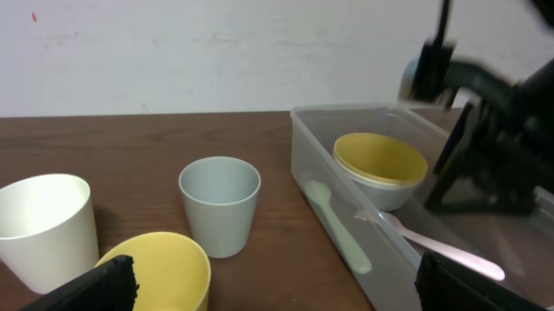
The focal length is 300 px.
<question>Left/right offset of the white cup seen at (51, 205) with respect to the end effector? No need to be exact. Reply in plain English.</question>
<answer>Looks like 20cm left.</answer>
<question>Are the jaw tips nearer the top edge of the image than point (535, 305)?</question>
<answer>Yes.</answer>
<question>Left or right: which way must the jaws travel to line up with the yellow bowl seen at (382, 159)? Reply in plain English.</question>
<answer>Right, as far as I can tell.</answer>
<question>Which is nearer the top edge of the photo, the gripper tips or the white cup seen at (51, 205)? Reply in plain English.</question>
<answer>The white cup seen at (51, 205) is nearer the top of the photo than the gripper tips.</answer>
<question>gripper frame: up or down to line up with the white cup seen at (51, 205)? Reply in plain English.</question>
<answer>Move down.</answer>
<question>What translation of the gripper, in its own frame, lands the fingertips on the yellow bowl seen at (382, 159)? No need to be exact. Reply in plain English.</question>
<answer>You'd move 16cm right, 10cm down and 31cm forward.</answer>
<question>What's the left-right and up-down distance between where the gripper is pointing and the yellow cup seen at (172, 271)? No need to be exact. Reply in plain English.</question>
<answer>Roughly 8cm left and 11cm down.</answer>
